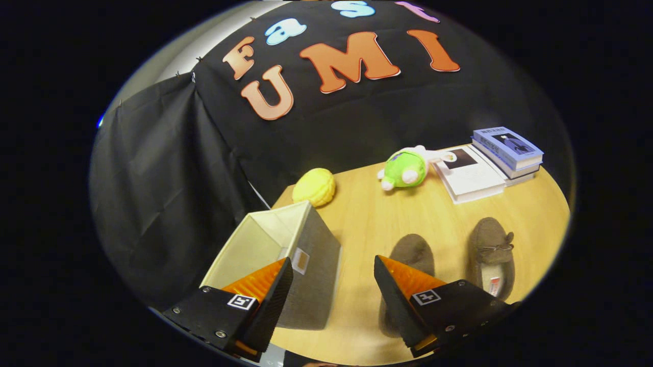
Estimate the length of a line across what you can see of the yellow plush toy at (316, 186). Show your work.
Physical size ≈ 12.8 cm
Endpoints: (297, 182), (335, 191)
Size in the image = √((335 - 297)² + (191 - 182)²) = 39 px
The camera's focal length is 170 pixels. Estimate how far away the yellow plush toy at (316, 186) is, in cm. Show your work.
Distance from the camera = focal length · physical size / size in the image = 170 · 12.8 / 39 = 55.8 cm
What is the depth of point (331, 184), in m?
0.55
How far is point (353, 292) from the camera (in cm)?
25.7
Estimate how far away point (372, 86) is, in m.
0.52
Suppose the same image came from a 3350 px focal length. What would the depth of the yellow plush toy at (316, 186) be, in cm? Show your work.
Distance from the camera = focal length · physical size / size in the image = 3350 · 12.8 / 39 = 1099.5 cm
